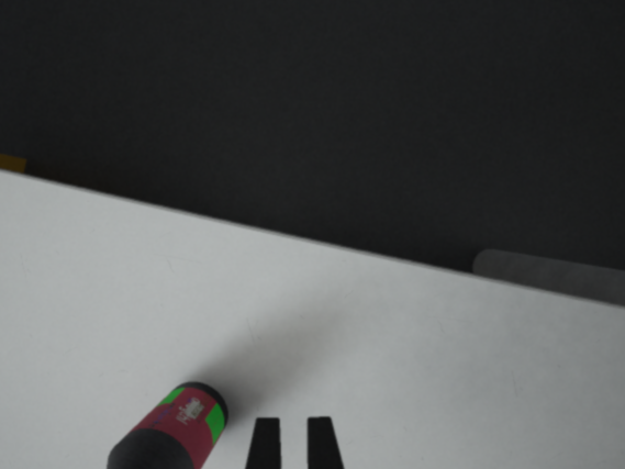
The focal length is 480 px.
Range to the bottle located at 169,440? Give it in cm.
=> It's about 25.2 centimeters away.
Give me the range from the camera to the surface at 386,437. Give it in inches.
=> 13.5 inches, roughly.
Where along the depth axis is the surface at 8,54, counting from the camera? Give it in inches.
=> Maybe 47.8 inches.
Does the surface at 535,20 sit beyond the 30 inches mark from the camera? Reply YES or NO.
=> YES
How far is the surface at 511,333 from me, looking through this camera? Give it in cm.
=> Looks like 33.7 centimeters.
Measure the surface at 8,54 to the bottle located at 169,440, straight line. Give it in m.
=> Just about 1.463 meters.
